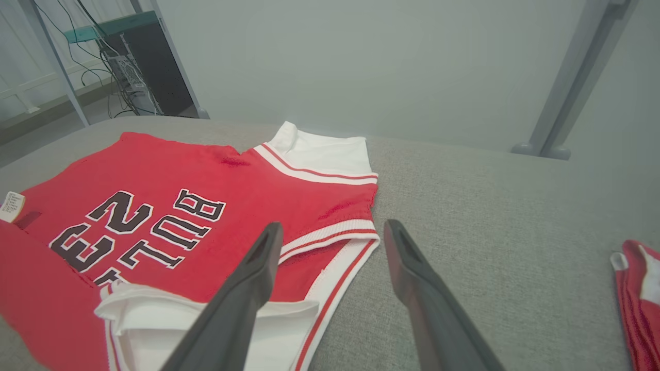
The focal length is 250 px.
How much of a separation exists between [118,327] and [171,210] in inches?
5.08

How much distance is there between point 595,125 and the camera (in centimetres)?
45.4

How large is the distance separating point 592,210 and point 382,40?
445 millimetres

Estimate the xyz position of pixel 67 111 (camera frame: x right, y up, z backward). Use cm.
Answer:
(-138.5, 38.9, -127.7)

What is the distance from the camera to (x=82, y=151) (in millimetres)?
433

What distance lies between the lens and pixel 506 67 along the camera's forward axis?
45.2 cm

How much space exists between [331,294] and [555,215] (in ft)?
0.674

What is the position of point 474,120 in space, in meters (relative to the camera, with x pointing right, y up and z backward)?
(0.311, 0.136, -0.537)

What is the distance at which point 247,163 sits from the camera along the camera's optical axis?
285 millimetres

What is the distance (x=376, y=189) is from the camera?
0.789ft

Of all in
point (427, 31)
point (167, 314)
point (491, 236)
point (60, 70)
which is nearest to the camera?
point (167, 314)

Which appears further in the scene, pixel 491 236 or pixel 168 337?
pixel 491 236

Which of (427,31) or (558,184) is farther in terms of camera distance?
(427,31)

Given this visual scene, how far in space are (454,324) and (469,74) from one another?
54.5 cm

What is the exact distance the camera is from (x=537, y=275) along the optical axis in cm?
17.2

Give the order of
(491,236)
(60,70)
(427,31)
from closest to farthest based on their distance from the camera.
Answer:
(491,236) → (427,31) → (60,70)

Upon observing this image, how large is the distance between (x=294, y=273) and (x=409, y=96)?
1.622ft

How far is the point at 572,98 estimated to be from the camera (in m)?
0.441

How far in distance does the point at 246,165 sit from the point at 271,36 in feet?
1.463

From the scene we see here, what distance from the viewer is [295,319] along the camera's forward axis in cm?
16.1

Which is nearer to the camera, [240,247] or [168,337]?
[168,337]

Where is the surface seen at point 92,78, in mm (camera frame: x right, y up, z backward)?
(-1219, 547, -1249)

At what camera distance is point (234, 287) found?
0.072 meters
